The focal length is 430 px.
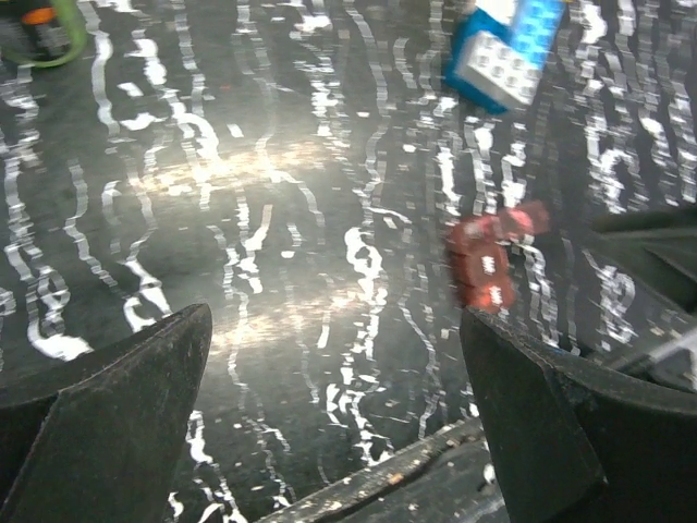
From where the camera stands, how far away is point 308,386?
1.107ft

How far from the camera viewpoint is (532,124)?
1.339 ft

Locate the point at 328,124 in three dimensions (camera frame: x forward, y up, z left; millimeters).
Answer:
(328, 108, 9)

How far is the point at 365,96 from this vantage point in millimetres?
338

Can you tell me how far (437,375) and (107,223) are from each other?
0.959ft

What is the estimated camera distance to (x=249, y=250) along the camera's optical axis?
0.311 metres

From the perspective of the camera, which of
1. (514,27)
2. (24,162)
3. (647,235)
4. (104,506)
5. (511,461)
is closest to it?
(104,506)

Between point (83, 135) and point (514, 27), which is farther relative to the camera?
point (514, 27)

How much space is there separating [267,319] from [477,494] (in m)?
0.284

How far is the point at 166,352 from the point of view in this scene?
0.115 meters

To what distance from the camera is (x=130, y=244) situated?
27.9 centimetres

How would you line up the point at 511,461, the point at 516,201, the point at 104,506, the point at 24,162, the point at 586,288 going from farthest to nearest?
the point at 586,288 → the point at 516,201 → the point at 24,162 → the point at 511,461 → the point at 104,506

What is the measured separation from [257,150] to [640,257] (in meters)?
0.284

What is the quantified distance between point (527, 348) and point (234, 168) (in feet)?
0.811

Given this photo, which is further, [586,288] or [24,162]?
[586,288]

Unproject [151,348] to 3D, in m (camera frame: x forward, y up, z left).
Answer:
(0.107, -0.021, 0.047)

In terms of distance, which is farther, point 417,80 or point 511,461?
point 417,80

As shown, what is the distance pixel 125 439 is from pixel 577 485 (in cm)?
9.3

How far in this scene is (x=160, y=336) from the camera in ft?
0.375

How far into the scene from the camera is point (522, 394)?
4.07 inches

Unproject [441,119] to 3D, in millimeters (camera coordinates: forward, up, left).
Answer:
(367, 126, -87)

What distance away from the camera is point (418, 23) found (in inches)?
13.85

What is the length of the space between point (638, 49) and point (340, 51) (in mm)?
360
